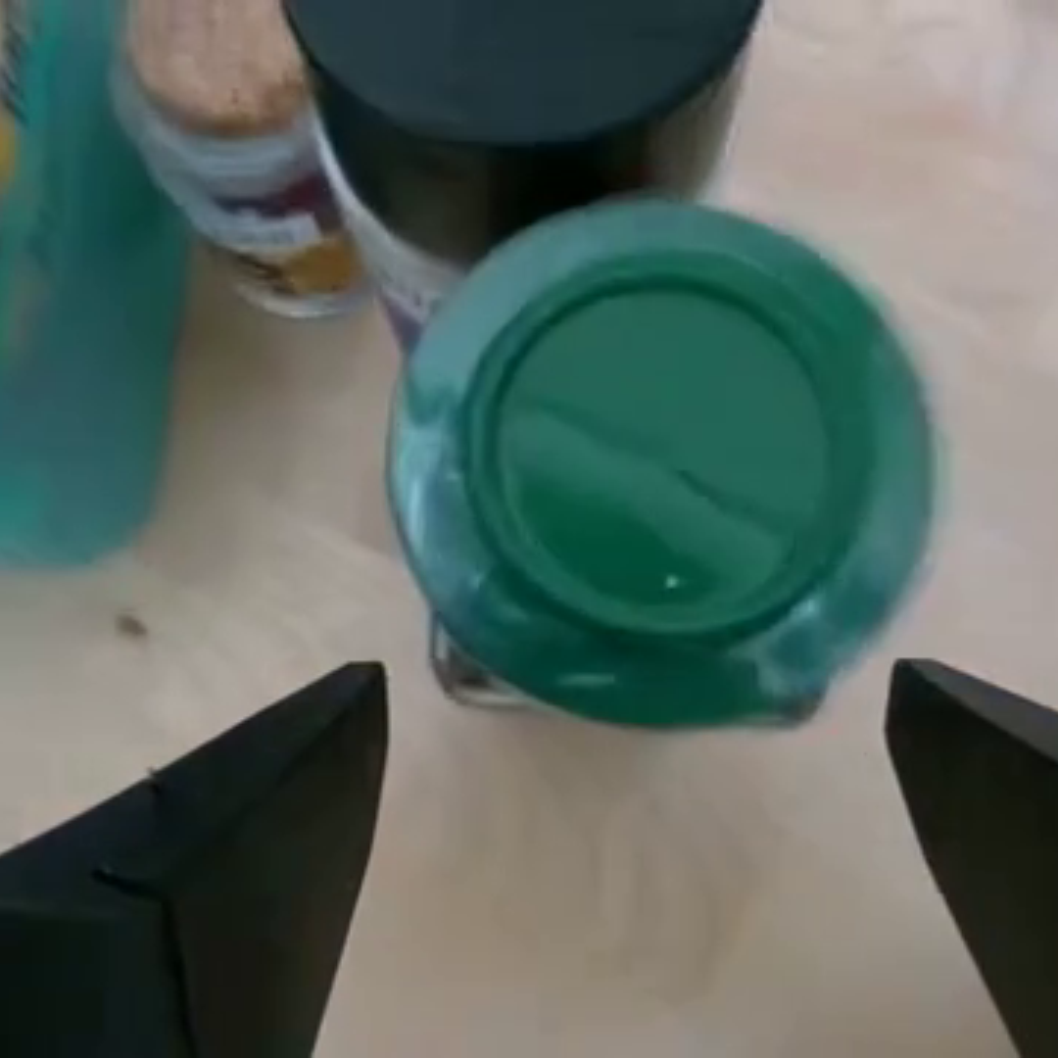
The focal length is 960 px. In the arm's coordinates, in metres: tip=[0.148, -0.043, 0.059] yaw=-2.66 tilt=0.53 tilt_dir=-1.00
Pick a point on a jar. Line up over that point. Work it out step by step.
Jar: at (509, 107)
Going straight down, the gripper lands at: (622, 693)
Error right in the picture: about -0.012 m
Error up in the picture: about 0.051 m
Picture right, in the arm's axes = (cos(yaw), sin(yaw)) = (cos(-2.66), sin(-2.66)) = (-0.886, -0.463)
Picture up, in the arm's axes = (-sin(yaw), cos(yaw)) = (0.463, -0.886)
Move = error right * picture right + error up * picture up = -0.012 * (-0.886, -0.463) + 0.051 * (0.463, -0.886) = (0.034, -0.040) m
Goal = tip + move = (0.148, -0.043) + (0.034, -0.040) = (0.182, -0.083) m
Length of the move = sqrt(0.034^2 + (-0.040)^2) = 0.052 m
Lined up to begin with (within 0.02 m)? 0.052 >= 0.02, so no
